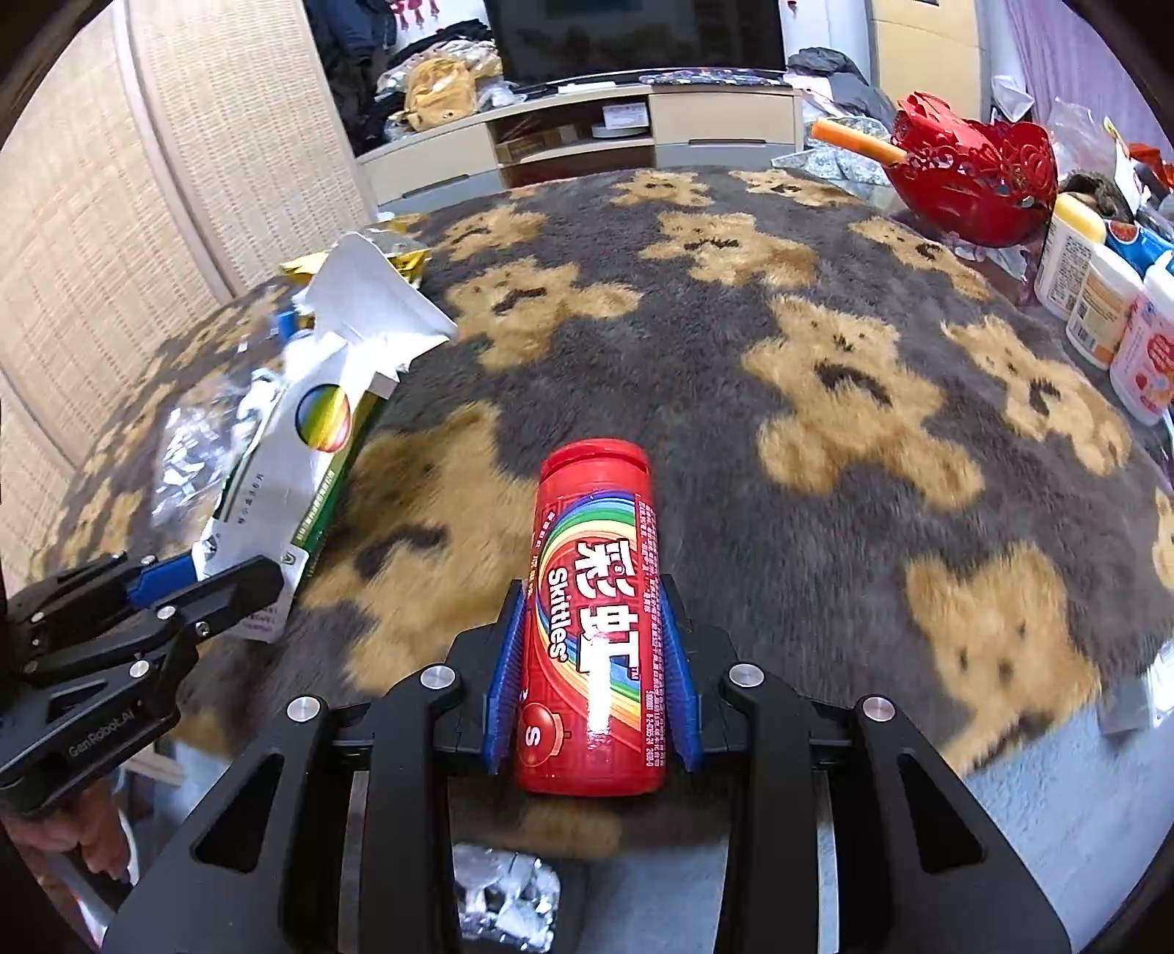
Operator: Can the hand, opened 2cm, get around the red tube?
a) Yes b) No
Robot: b) No
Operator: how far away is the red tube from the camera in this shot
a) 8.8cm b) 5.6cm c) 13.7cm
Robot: a) 8.8cm
